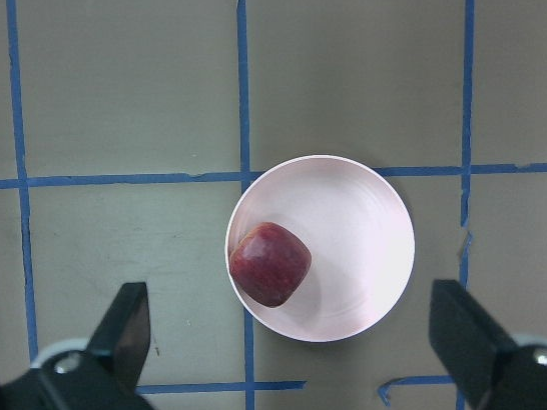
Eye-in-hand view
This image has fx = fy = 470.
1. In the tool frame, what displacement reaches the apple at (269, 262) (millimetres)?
You'd move 3 millimeters left, 94 millimeters down and 262 millimeters forward.
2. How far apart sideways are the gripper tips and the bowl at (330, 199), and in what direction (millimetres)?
Just about 62 millimeters right.
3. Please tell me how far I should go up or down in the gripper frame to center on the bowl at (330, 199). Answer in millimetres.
For the arm to point straight at the bowl at (330, 199), its up/down shift in the gripper's frame is 53 millimeters down.
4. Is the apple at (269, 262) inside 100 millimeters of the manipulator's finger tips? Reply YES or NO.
NO
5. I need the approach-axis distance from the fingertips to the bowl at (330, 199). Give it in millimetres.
343 millimeters forward.
